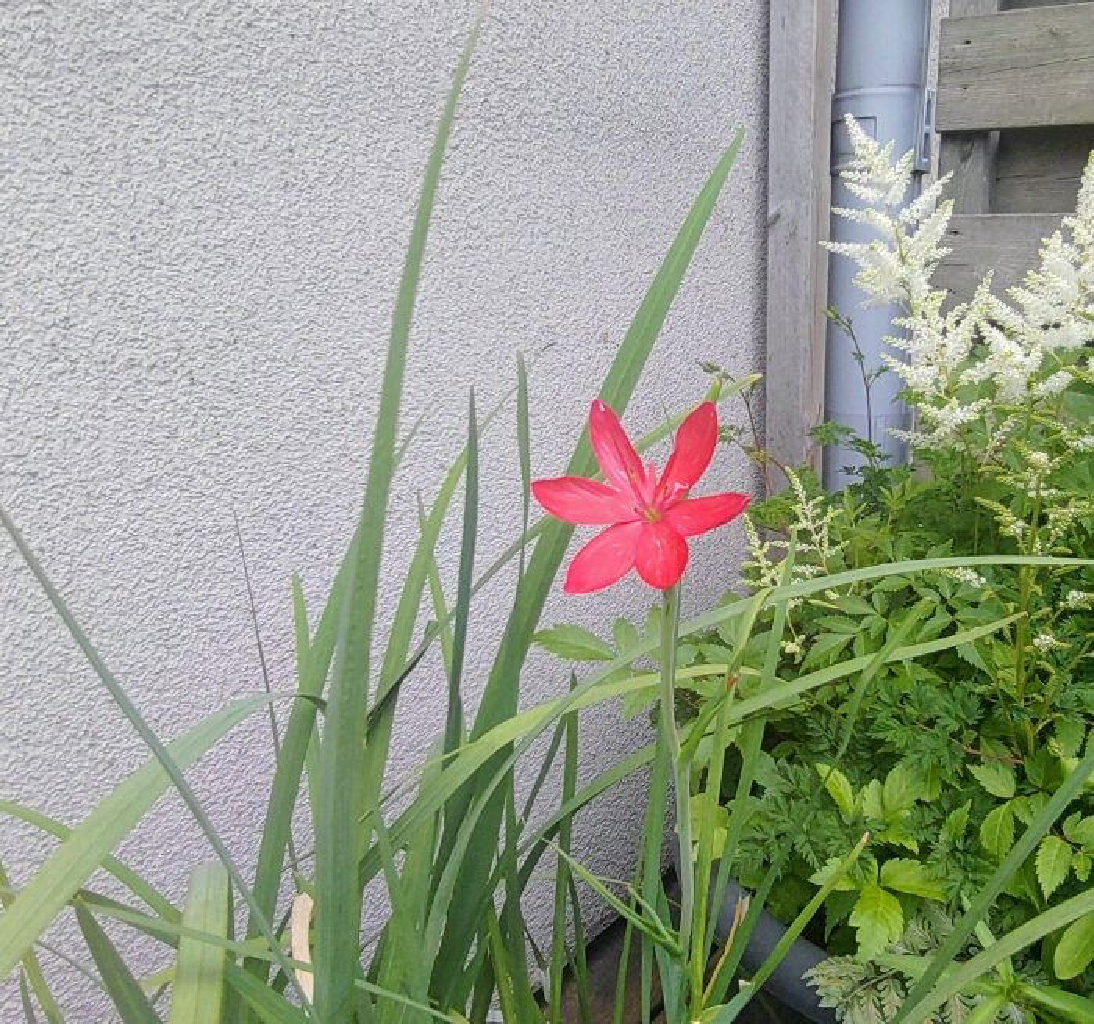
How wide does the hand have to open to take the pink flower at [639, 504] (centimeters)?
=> 7.7cm
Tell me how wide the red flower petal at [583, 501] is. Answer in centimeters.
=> 1.6cm
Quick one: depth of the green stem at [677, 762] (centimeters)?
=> 51.2cm
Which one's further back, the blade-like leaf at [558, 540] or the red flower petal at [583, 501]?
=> the blade-like leaf
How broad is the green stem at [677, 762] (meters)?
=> 0.005m
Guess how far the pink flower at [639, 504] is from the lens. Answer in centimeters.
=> 47.8cm
